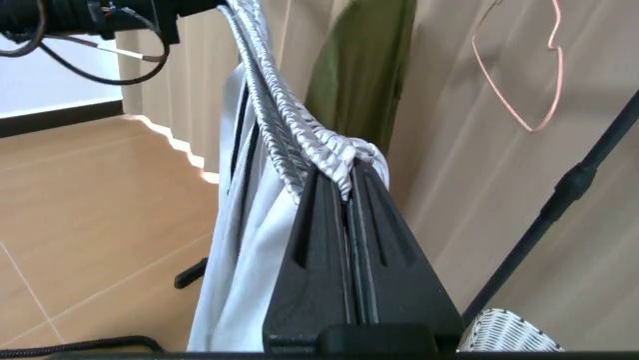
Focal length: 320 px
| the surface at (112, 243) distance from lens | 1.083 metres |
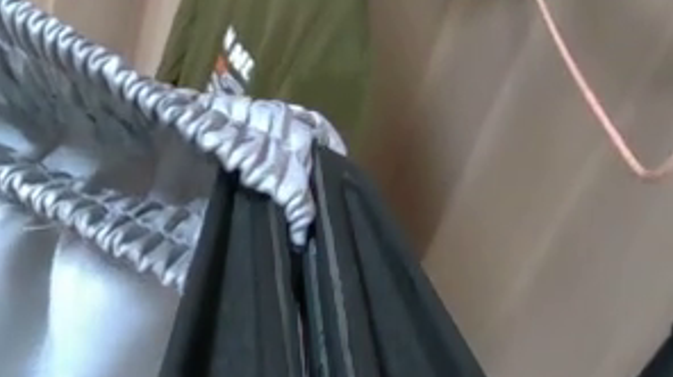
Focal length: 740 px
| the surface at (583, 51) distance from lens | 0.683 metres |
